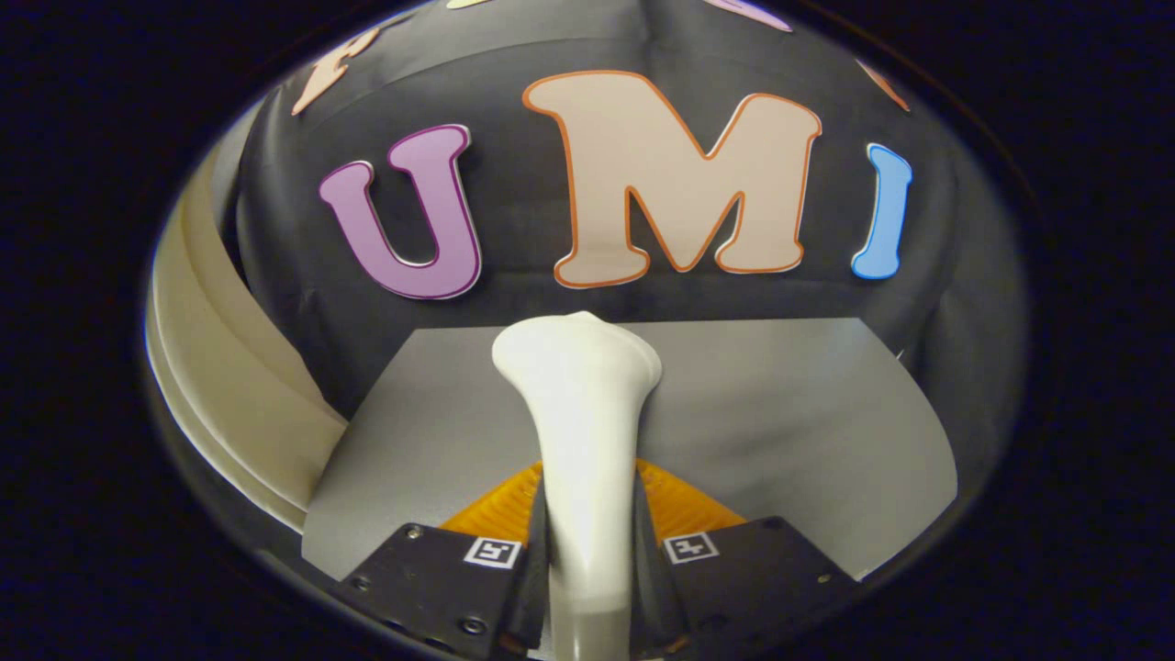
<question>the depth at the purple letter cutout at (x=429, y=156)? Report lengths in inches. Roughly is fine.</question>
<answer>9 inches</answer>
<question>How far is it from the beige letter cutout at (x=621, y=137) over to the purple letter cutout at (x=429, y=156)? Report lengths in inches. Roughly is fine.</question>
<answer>9 inches</answer>
